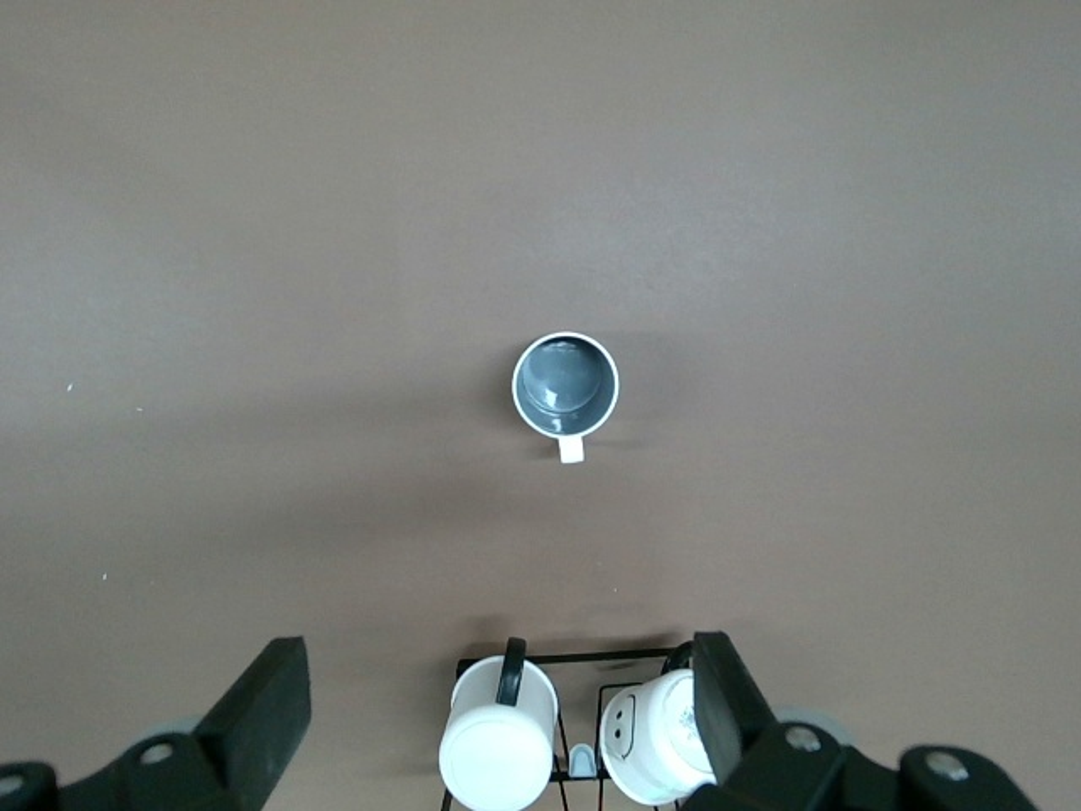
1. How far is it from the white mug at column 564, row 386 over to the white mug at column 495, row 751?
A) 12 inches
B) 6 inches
A) 12 inches
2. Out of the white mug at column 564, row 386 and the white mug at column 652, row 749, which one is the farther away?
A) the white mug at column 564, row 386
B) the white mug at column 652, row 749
A) the white mug at column 564, row 386
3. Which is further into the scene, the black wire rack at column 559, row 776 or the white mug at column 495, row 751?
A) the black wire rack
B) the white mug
A) the black wire rack
